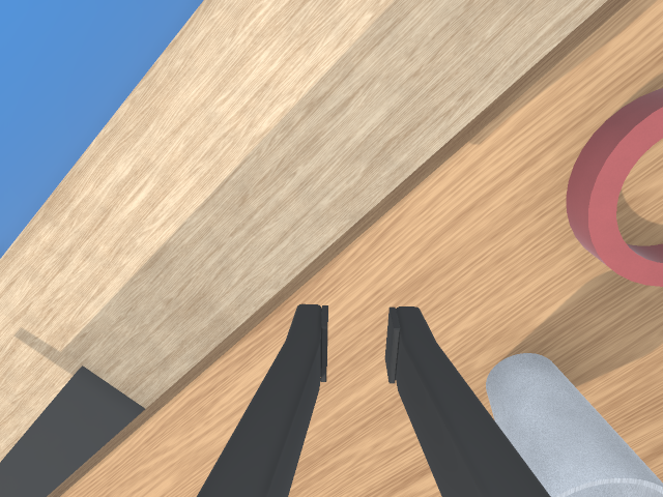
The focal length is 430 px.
Of the cup at column 564, row 433 and pixel column 228, row 368, the one in front from the camera's view is the cup at column 564, row 433.
The camera sees pixel column 68, row 481 at a depth of 37 centimetres.
Measured from the camera, pixel column 655, row 231 is 25 centimetres away.
